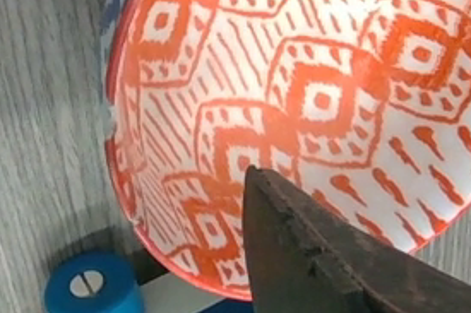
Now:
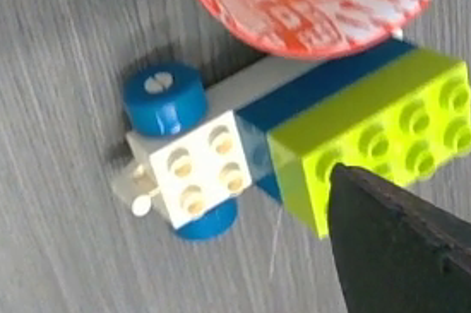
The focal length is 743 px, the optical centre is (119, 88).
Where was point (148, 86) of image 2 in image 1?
[74, 288]
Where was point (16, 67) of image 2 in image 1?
out of view
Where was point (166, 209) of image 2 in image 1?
out of view
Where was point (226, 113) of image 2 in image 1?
out of view
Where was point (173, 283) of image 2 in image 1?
out of view
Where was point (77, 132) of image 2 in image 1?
out of view
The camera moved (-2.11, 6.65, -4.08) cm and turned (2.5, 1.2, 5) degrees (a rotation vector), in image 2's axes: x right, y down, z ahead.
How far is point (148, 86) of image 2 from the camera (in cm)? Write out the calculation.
Same point in image 1: (74, 288)
Lens distortion: small
Without the rotation = (74, 288) rotated by (-2.5, -1.2, -5) degrees = (77, 327)
Disparity in y = 327 - 86 = 241 px
Pixels from centre = 327 - 88 = 239 px
Depth = (focal length * move down - pixels from centre * move ahead) / disparity = (743 * 6.65 - 239 * (-4.08)) / 241 = (4940.95 - (-975.12)) / 241 = 5916.07 / 241 = 24.5 cm
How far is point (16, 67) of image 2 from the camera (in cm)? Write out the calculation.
Same point in image 1: out of view, so can't triangulate
Depth by eye ≈ 23.8 cm
